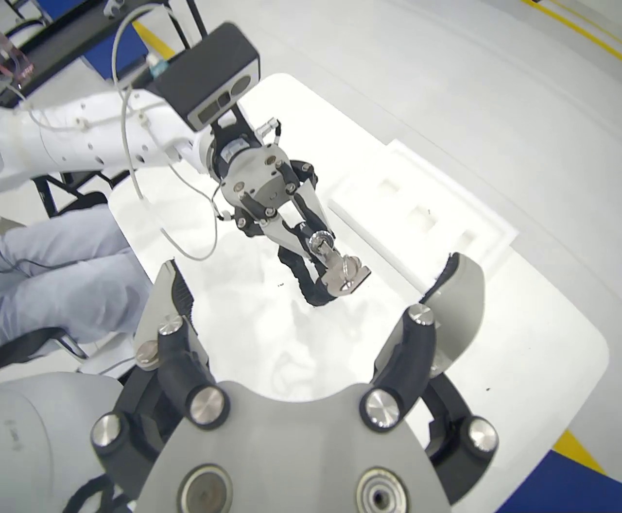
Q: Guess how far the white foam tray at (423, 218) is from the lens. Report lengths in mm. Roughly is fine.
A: 448 millimeters
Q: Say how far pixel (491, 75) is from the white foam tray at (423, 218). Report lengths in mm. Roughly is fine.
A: 1650 millimeters
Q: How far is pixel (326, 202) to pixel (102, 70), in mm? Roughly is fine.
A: 1863 millimeters
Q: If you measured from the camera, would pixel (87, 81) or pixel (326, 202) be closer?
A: pixel (326, 202)
